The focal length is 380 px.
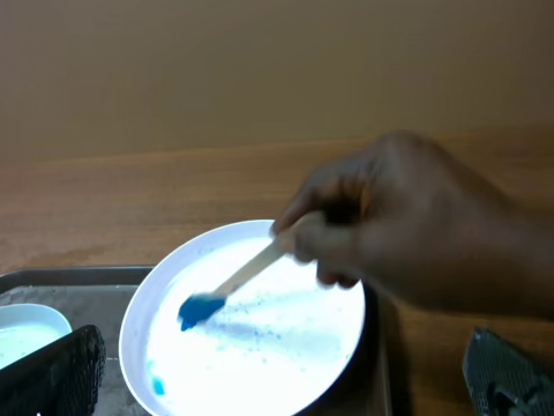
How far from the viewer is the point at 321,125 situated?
1.948 feet

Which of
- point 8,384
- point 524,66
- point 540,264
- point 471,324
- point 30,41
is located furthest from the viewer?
point 30,41

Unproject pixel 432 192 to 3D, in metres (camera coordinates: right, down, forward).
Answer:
(0.062, -0.006, 0.149)

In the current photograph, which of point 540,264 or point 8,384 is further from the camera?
point 540,264

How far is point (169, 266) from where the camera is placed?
1.079 ft

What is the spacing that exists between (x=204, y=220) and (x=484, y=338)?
1.296 feet

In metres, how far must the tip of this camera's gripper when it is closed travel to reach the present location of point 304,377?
0.176

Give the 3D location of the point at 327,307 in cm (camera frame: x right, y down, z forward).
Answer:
(3.9, 7.7, 28.7)

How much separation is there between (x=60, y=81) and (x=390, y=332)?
653 mm

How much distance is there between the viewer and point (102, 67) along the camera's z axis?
609 mm

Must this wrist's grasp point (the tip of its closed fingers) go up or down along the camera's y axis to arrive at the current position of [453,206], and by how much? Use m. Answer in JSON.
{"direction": "up", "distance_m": 0.035}

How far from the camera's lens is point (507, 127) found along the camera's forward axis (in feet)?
1.752

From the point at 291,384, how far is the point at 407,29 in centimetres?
46.4

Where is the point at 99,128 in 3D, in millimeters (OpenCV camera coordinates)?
(-317, -142, 676)

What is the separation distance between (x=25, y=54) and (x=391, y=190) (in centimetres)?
69.9

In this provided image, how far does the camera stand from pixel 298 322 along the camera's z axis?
28.8 cm

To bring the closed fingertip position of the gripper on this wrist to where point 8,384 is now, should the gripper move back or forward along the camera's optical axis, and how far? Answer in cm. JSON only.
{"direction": "back", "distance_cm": 3.0}

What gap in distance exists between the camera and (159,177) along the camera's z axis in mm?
582

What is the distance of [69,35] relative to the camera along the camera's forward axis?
588 mm

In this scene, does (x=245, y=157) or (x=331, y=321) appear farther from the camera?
(x=245, y=157)

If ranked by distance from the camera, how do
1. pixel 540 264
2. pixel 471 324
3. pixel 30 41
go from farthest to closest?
pixel 30 41 → pixel 471 324 → pixel 540 264

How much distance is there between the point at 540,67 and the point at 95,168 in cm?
70.5

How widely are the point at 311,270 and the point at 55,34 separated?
0.568 m

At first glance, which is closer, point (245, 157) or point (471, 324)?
point (471, 324)

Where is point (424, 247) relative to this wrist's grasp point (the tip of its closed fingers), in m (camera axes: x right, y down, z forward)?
(0.055, -0.019, 0.048)

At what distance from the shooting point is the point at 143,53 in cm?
58.4

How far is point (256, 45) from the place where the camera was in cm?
54.5
